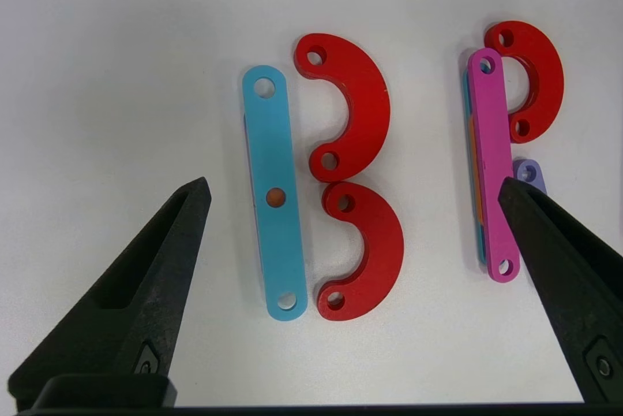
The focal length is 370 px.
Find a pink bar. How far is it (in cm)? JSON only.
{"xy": [484, 82], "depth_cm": 20.0}
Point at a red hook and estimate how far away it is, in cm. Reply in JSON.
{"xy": [346, 68], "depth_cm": 18.4}
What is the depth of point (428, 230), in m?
0.210
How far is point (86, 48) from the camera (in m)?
0.161
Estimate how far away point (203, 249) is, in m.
0.179
